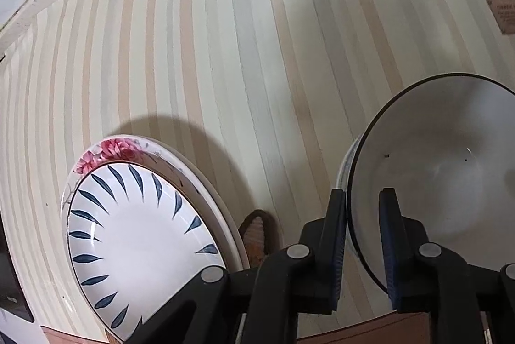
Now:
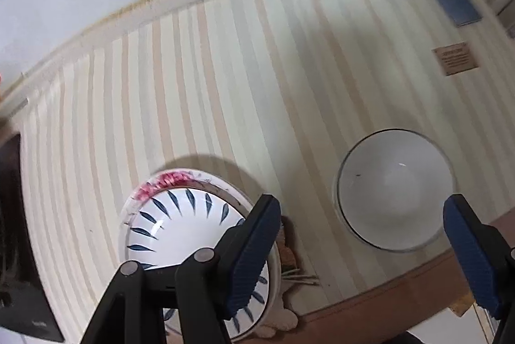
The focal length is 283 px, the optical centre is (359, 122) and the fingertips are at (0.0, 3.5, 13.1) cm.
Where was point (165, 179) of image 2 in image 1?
[108, 147]
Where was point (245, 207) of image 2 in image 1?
[203, 196]
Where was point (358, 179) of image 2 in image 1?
[386, 162]
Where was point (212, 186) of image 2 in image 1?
[163, 163]
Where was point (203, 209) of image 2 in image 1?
[152, 193]
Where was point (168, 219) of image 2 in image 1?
[114, 202]
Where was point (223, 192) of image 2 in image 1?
[176, 173]
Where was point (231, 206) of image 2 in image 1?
[181, 194]
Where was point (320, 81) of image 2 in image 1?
[336, 26]
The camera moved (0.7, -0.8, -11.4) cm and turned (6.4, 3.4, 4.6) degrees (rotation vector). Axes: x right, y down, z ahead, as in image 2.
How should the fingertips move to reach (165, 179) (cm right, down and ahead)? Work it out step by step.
Match in image 1: (108, 147)
Lens distortion: too large to triangulate
Estimated depth ≈ 25.9 cm
Right of the camera ≈ -21.9 cm
Down from the camera ≈ 6.4 cm
From the fingertips = (right, down, depth) - fingertips = (-21.9, 6.4, 25.9) - (0.0, 3.5, 13.1) = (-21.9, 2.9, 12.8) cm
Between the fingers? no
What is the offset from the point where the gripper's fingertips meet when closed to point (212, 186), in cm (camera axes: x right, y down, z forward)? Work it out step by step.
Match in image 1: (163, 163)
Lens distortion: too large to triangulate
Estimated depth ≈ 26.9 cm
Right of the camera ≈ -15.8 cm
Down from the camera ≈ 7.0 cm
From the fingertips = (right, down, depth) - fingertips = (-15.8, 7.0, 26.9) - (0.0, 3.5, 13.1) = (-15.8, 3.5, 13.8) cm
Between the fingers? no
